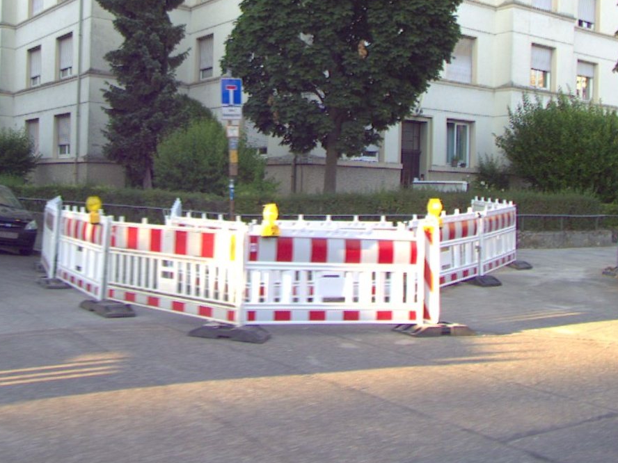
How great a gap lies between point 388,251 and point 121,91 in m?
14.3

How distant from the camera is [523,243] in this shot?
16862 millimetres

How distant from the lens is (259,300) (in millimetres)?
8873

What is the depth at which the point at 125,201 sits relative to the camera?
1477 centimetres

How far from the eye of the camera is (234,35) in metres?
16.4

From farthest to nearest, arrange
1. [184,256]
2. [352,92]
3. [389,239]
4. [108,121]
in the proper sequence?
[108,121]
[352,92]
[389,239]
[184,256]

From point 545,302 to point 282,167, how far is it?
13349 mm

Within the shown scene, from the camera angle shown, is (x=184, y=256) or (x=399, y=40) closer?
(x=184, y=256)

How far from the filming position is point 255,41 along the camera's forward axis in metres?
15.1

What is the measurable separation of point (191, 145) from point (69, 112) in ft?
38.9

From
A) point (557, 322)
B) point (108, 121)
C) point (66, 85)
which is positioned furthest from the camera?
point (66, 85)

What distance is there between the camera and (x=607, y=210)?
2128 cm

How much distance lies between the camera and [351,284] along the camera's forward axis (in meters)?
9.28

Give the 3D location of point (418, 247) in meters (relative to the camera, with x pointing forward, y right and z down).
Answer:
(8.11, 1.19, 0.15)

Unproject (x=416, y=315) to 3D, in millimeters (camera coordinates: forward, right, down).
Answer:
(8126, 1161, 889)

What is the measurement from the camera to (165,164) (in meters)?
14.9

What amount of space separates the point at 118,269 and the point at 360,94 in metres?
9.20

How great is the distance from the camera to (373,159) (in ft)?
77.0

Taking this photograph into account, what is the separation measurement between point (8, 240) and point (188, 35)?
1546cm

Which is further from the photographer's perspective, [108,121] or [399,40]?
[108,121]

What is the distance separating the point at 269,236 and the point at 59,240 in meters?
3.96

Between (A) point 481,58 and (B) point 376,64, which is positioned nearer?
(B) point 376,64

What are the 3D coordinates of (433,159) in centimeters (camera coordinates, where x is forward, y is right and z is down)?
(2559, 434, -250)
